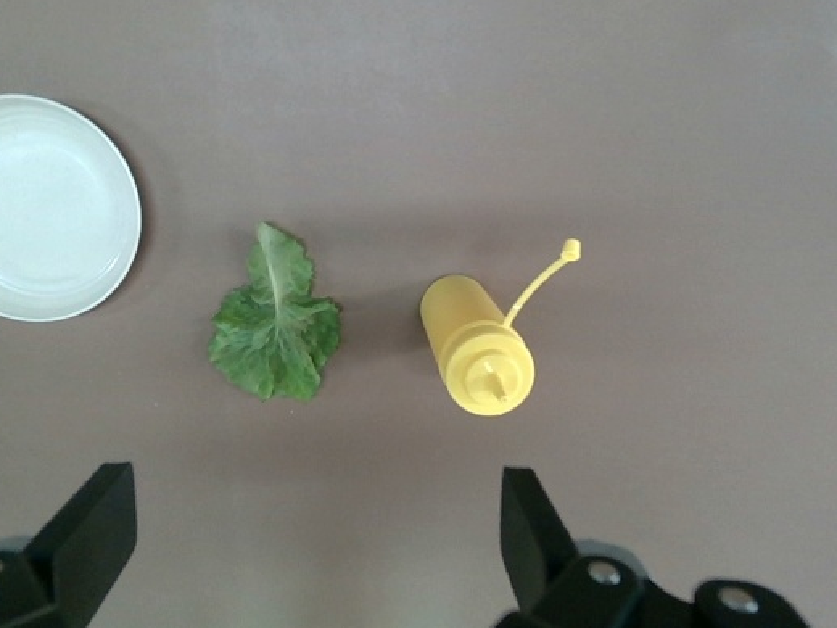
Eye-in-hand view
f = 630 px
For alignment with the yellow squeeze bottle at pixel column 485, row 361, the direction of travel is right.
Distance from the claw tips to the green leaf at pixel column 277, row 334 is estimated at 412 mm.
The yellow squeeze bottle at pixel column 485, row 361 sits 418 mm from the camera.
